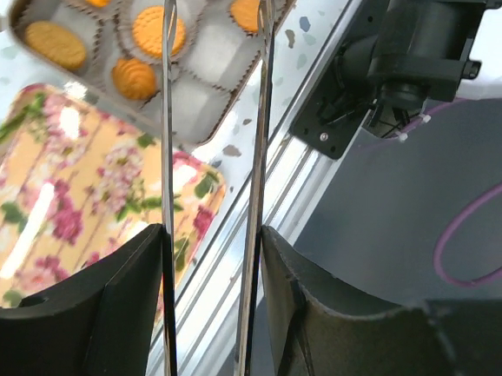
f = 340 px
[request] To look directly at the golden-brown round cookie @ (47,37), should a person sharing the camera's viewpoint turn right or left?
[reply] left
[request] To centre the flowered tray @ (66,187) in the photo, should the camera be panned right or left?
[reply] left
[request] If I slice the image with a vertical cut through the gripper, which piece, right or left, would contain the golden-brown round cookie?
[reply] left
